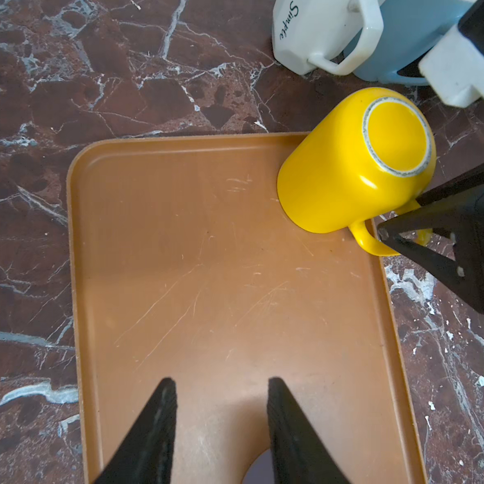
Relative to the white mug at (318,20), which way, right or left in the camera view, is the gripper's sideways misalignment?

left

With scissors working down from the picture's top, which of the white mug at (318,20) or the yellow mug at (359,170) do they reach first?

the white mug

